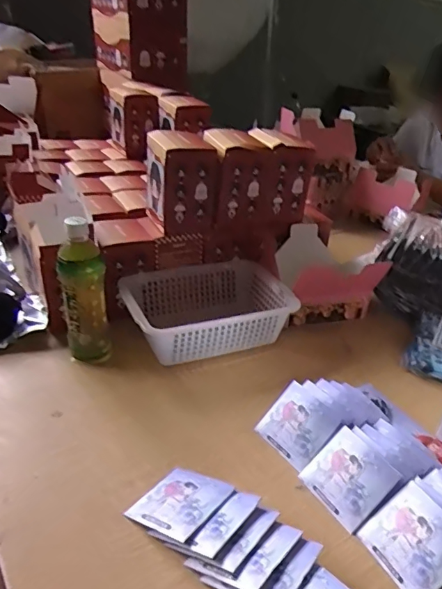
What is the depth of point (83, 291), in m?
0.704
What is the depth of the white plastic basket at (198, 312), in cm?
84.2
